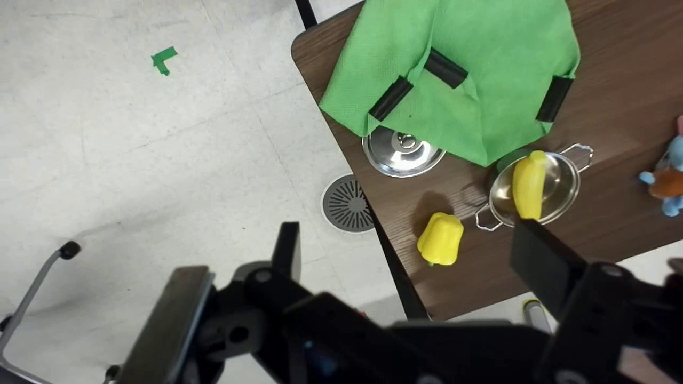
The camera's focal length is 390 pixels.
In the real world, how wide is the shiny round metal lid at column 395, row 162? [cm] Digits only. 5.3
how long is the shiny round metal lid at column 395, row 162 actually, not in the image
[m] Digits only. 0.090
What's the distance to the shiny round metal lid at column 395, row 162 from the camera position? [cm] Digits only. 45.8
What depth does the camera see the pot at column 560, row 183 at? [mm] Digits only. 469
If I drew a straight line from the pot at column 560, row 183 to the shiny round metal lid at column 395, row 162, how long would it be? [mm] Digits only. 202
